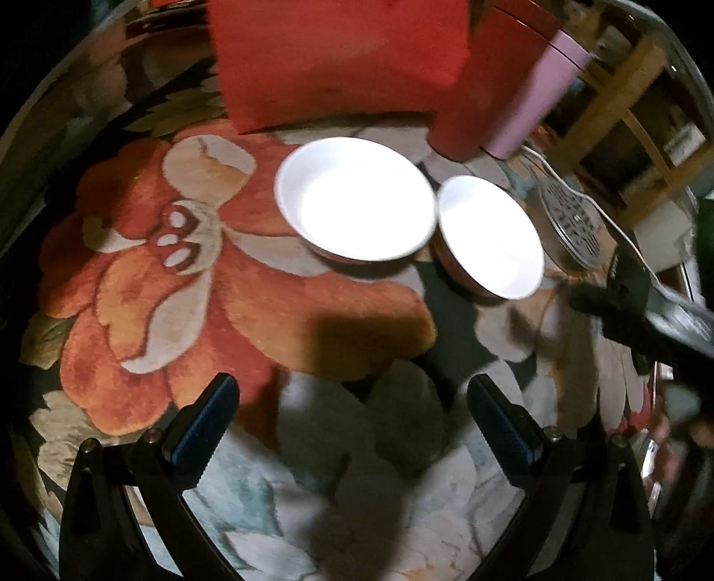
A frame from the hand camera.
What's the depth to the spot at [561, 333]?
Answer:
approx. 24.1 cm
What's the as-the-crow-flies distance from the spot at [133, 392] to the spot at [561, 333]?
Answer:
approx. 40.0 cm
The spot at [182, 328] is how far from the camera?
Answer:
approx. 16.5 cm
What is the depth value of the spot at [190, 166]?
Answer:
approx. 20.8 cm
